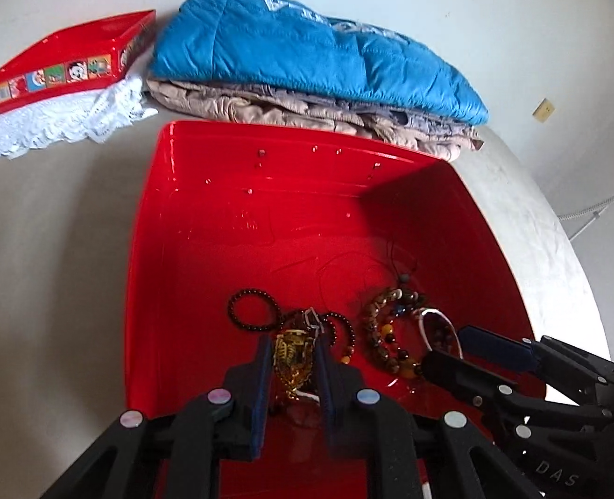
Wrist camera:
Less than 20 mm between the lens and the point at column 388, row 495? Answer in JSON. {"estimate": false}
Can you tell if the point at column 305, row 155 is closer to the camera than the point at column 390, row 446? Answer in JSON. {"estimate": false}
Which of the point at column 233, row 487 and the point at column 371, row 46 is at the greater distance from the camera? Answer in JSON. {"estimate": "point at column 371, row 46"}
